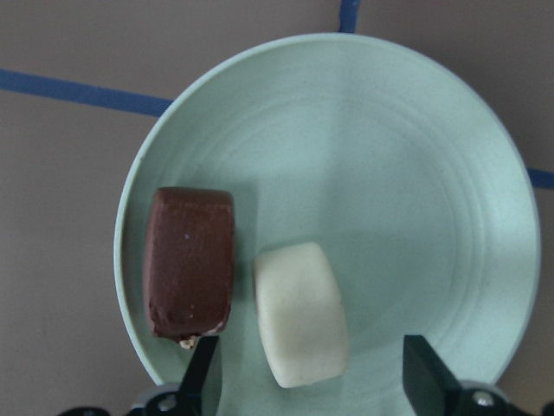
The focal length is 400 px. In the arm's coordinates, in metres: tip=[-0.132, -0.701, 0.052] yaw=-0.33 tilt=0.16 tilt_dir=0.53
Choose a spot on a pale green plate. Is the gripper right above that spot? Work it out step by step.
Pale green plate: pixel (347, 143)
Going straight down, the gripper lands at: (305, 344)
Gap right in the picture ≈ 0.028 m
Gap up in the picture ≈ 0.091 m
Picture right, in the arm's axes = (cos(yaw), sin(yaw)) = (cos(-0.33), sin(-0.33)) = (0.946, -0.324)
Picture up, in the arm's axes = (-sin(yaw), cos(yaw)) = (0.324, 0.946)
Move = gap right · picture right + gap up · picture up = 0.028 · (0.946, -0.324) + 0.091 · (0.324, 0.946) = (0.056, 0.077) m
New position = tip + move = (-0.132, -0.701) + (0.056, 0.077) = (-0.076, -0.624) m
Distance to move = √(0.056² + 0.077²) = 0.095 m
Lined up (within 0.02 m)? 0.095 ≥ 0.02, so no
